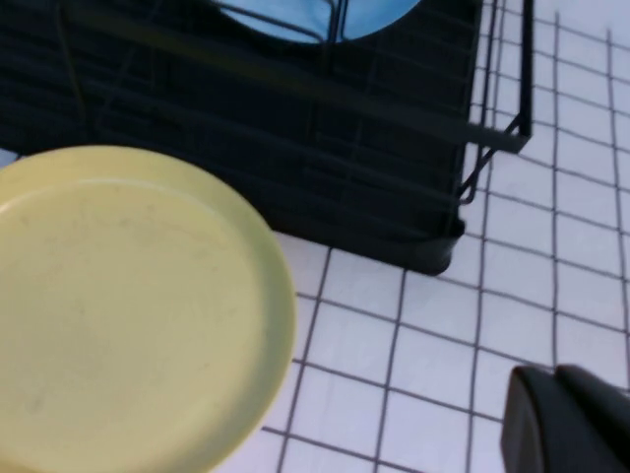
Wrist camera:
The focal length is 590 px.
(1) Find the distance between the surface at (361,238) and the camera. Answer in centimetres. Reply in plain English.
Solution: The camera is 37.9 cm from the surface at (361,238).
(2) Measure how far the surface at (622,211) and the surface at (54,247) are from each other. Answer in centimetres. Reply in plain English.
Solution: My estimate is 40.3 cm.
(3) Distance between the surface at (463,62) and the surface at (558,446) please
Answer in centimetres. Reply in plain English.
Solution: Straight line: 44.2 cm.
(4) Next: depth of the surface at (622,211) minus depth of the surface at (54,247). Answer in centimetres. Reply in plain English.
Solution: 12.0 cm more distance.
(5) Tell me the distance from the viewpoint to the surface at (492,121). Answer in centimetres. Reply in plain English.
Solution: It's roughly 47.9 cm from the lens.
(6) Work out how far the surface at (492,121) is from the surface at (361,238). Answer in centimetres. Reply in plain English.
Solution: Somewhere around 17.9 cm.
